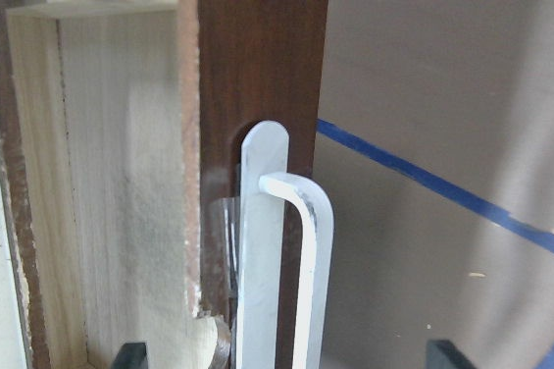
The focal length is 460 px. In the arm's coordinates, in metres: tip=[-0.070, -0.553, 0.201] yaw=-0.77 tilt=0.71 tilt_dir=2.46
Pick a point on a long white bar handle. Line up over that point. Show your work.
Long white bar handle: at (267, 185)
Spot straight below the gripper: (464, 234)
Gap right in the picture ≈ -0.030 m
Gap up in the picture ≈ 0.049 m
Picture right, in the arm's axes = (cos(yaw), sin(yaw)) = (cos(-0.77), sin(-0.77)) = (0.718, -0.696)
Picture up, in the arm's axes = (-sin(yaw), cos(yaw)) = (0.696, 0.718)
Move = gap right × picture right + gap up × picture up = -0.030 × (0.718, -0.696) + 0.049 × (0.696, 0.718) = (0.013, 0.056) m
New position = tip + move = (-0.070, -0.553) + (0.013, 0.056) = (-0.057, -0.497) m
Length of the move = √(0.013² + 0.056²) = 0.057 m
Lined up before the move (within 0.02 m)? 0.057 ≥ 0.02, so no
